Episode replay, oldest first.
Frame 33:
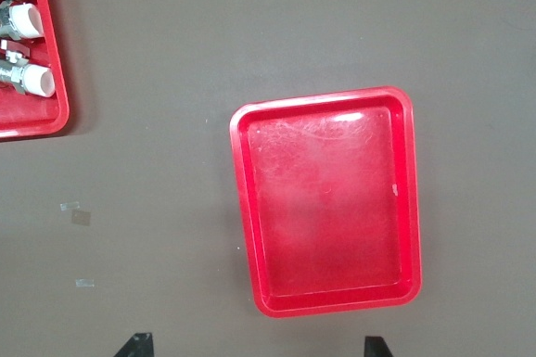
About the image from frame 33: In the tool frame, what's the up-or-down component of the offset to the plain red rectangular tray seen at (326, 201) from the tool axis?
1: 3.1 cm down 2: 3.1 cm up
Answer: 2: 3.1 cm up
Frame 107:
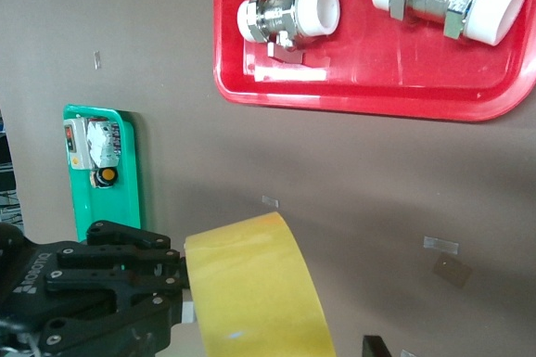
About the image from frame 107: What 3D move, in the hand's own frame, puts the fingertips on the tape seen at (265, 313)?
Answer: 0.0 cm to the right, 0.5 cm up, 2.3 cm forward
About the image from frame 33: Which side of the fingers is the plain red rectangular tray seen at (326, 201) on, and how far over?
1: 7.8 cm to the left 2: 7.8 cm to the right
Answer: 2: 7.8 cm to the right
